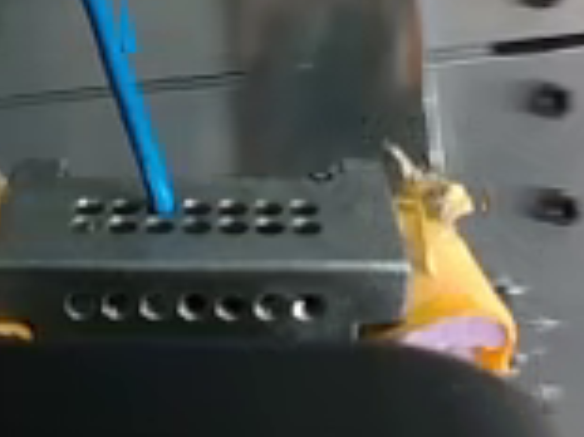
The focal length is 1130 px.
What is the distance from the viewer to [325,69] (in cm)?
34.0

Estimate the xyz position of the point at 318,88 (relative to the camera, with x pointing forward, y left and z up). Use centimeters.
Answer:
(34.1, -0.8, 3.9)

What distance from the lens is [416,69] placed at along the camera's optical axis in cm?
33.7

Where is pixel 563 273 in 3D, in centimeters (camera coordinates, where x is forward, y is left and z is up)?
(35.0, -8.1, -1.6)

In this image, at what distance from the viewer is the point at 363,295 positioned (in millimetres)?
113

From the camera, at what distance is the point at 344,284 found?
0.367 ft

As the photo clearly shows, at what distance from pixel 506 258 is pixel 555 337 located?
0.029 metres

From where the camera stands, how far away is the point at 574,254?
34.8 cm

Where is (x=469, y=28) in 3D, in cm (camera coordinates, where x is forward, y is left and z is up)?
(33.4, -5.1, 5.6)

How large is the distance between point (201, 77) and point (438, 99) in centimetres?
7.2

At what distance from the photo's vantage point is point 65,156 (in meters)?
0.339

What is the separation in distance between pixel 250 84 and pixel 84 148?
0.054m

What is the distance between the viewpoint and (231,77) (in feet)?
1.137

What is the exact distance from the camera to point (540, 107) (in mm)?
338

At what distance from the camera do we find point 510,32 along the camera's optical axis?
0.334 m
